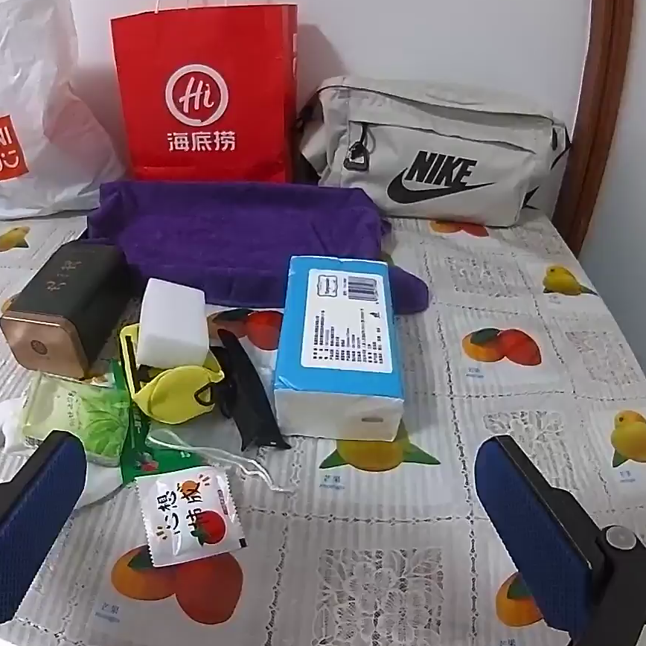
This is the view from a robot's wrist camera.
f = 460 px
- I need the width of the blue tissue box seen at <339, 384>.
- My estimate is 8.7 centimetres.
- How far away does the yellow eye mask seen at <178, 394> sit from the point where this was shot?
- It's roughly 31.7 centimetres from the lens.
